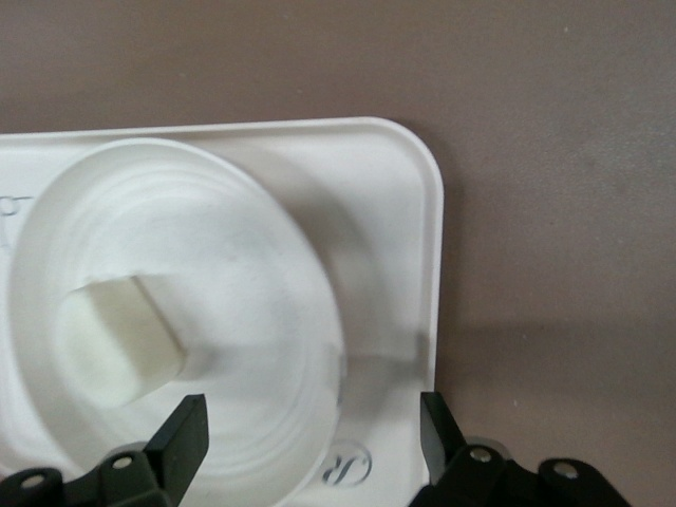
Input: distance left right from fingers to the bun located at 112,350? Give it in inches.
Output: About 3.8 in to the left.
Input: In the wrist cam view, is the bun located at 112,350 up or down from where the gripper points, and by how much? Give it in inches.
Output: Move 0.4 in up.
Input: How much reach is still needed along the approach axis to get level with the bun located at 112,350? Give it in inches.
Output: Approximately 1.2 in.
